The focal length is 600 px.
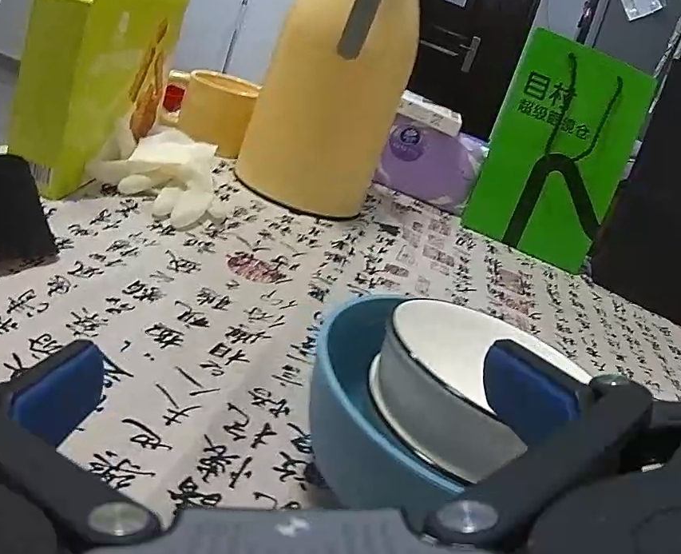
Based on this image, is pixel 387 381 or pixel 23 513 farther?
pixel 387 381

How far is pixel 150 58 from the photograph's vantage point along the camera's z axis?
20.07 inches

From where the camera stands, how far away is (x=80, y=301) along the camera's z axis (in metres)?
0.329

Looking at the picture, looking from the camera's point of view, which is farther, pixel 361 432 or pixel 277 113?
pixel 277 113

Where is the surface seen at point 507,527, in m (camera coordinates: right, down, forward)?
(0.020, 0.030, 0.065)

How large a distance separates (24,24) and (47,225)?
3587 mm

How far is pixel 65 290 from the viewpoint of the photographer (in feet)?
1.080

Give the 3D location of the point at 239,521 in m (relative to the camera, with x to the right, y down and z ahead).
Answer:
(-0.011, 0.029, 0.064)

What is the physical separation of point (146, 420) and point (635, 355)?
50.9cm

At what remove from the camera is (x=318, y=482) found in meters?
0.279

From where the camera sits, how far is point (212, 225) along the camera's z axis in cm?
49.9

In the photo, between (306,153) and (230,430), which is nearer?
(230,430)

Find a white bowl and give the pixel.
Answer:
[446,386]

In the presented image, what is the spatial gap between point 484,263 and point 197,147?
341 mm

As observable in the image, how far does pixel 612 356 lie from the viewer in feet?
1.822

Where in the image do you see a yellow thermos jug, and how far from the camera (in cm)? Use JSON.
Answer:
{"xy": [338, 74], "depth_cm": 54.1}

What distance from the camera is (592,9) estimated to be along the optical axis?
302.1cm

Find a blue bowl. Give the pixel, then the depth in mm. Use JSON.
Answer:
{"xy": [346, 410], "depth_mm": 217}

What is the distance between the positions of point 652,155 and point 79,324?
700 mm

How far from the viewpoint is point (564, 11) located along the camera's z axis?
14.762 ft
